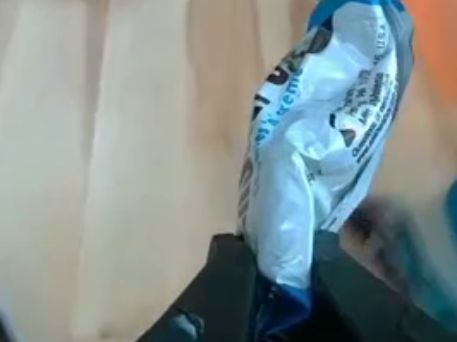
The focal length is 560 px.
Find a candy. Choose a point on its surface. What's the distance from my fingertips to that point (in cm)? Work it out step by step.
Where the fingertips would meet: at (285, 265), depth ≈ 10.9 cm
Candy: at (323, 122), depth ≈ 11.1 cm
Forward = object depth - fingertip depth = 11.1 - 10.9 = 0.2 cm
Right of the fingertips ≈ 0.8 cm
Down from the fingertips ≈ -2.8 cm
Distance = √(forward² + right² + down²) = √(0.2² + 0.8² + (-2.8)²) = 2.9 cm
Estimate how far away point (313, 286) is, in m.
0.088
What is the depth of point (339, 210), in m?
0.107
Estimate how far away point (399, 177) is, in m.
0.282
